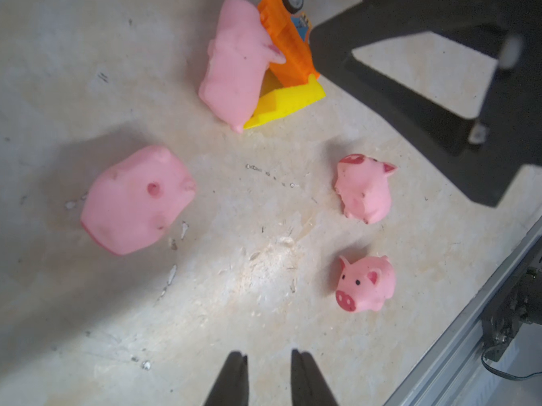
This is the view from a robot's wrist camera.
The pig near <141, 193>, relative to the gripper: left side or right side? Return JSON.
Answer: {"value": "left"}
What distance along the pointing axis separates the jaws from the pig near <141, 193>? Measure in centimeters. Return JSON.
Answer: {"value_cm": 2.8}
How far do you have to raise or lower the gripper, in its own frame, to point straight at the pig near <141, 193>? Measure in centimeters. Return JSON. Positive means down.
Answer: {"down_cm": -4.5}
